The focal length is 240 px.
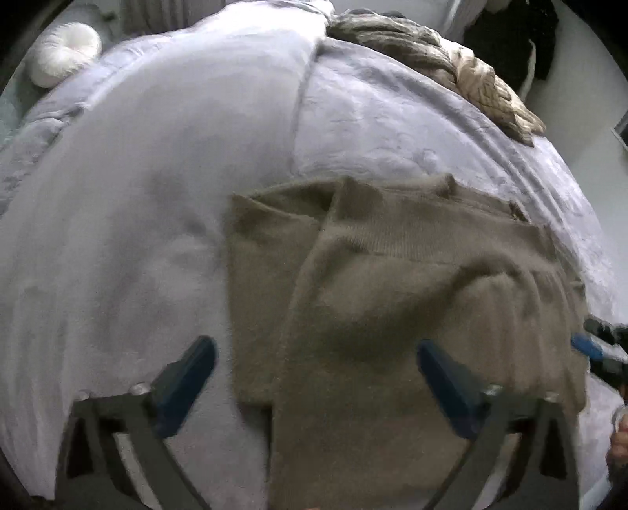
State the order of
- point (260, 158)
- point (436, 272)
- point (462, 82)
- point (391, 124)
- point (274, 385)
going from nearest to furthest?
point (274, 385) < point (436, 272) < point (260, 158) < point (391, 124) < point (462, 82)

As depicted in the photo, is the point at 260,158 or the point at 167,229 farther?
the point at 260,158

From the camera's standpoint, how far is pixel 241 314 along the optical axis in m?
0.15

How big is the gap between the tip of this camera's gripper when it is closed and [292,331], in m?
0.03

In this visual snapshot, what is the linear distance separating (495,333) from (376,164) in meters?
0.20

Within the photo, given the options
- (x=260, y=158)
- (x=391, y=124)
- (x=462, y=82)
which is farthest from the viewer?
(x=462, y=82)

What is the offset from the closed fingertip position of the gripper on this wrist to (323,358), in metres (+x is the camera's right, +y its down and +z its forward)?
(0.005, 0.025, 0.018)

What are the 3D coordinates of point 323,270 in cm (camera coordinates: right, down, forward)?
(0.5, 0.4, 17.1)

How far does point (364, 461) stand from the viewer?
12.6cm

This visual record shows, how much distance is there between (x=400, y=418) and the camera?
140 millimetres

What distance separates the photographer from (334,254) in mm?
176

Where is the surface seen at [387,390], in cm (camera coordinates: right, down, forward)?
(5.0, 8.6, 14.6)

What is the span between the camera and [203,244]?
0.16 metres

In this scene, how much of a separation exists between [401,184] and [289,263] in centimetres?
14.0

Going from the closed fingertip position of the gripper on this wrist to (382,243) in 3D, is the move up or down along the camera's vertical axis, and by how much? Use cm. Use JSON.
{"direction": "up", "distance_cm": 5.3}

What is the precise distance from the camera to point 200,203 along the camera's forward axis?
16.8 cm

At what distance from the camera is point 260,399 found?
0.13 meters

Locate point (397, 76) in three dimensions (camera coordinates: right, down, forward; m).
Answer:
(0.145, -0.336, 0.314)

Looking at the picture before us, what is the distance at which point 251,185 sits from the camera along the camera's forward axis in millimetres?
191

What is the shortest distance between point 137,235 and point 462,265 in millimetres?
261

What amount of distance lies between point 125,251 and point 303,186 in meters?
0.16

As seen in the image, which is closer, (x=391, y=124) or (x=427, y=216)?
(x=427, y=216)

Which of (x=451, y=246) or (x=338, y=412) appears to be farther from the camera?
(x=451, y=246)

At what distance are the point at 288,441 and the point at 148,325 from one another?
0.12m

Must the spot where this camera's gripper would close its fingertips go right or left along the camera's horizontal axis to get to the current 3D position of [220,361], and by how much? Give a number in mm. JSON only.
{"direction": "left", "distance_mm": 60}

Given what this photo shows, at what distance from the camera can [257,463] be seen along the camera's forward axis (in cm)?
11.5

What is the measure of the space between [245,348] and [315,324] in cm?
4.8
